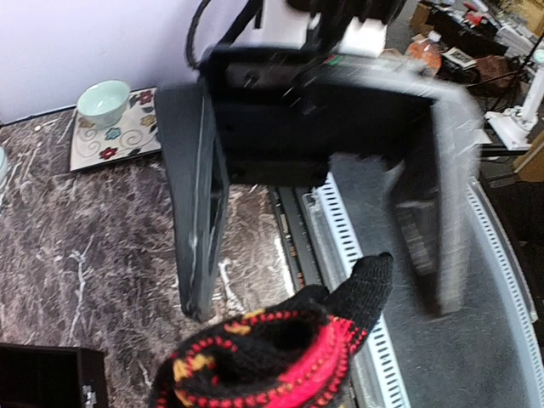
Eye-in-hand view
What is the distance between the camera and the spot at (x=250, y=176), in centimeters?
14.3cm
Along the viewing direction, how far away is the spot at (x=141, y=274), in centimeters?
41.0cm
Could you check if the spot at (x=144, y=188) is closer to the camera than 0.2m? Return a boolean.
False
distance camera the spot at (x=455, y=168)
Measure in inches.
3.3in
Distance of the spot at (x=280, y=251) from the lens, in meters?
0.456m
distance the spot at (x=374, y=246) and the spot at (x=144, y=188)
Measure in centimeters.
41.6cm
